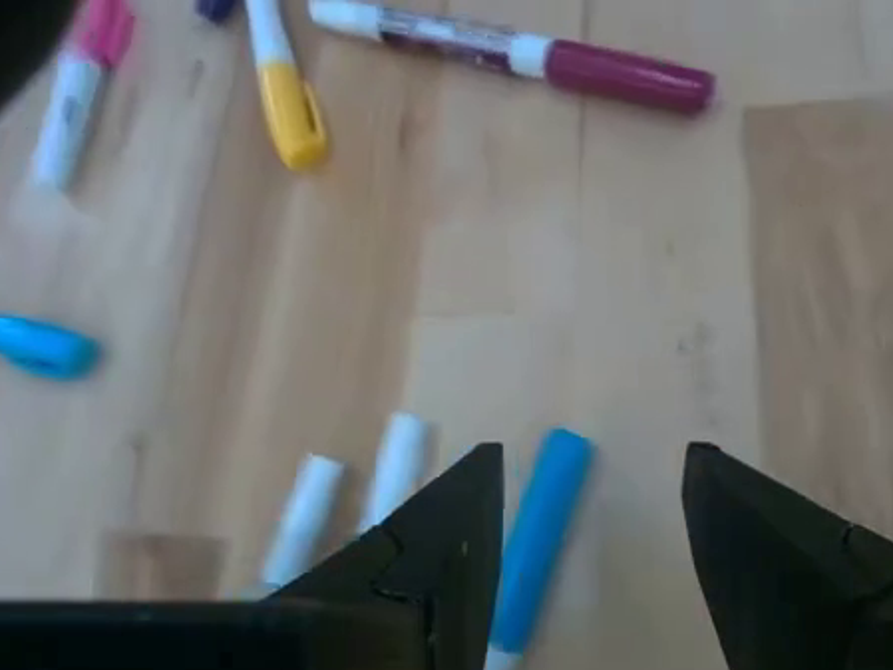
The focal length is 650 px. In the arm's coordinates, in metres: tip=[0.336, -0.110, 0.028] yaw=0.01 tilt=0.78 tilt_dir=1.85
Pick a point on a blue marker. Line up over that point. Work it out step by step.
Blue marker: pixel (539, 521)
Spot straight below the gripper: (628, 512)
Offset right in the picture: about -0.018 m
Offset up in the picture: about -0.002 m
Picture right, in the arm's axes = (cos(yaw), sin(yaw)) = (cos(0.01), sin(0.01)) = (1.000, 0.010)
Picture up, in the arm's axes = (-sin(yaw), cos(yaw)) = (-0.010, 1.000)
Move = offset right * picture right + offset up * picture up = -0.018 * (1.000, 0.010) + (-0.002) * (-0.010, 1.000) = (-0.018, -0.002) m
Goal = tip + move = (0.336, -0.110) + (-0.018, -0.002) = (0.318, -0.112) m
Length of the move = sqrt((-0.018)^2 + (-0.002)^2) = 0.018 m
Already lined up (within 0.02 m)? 0.018 < 0.02, so yes
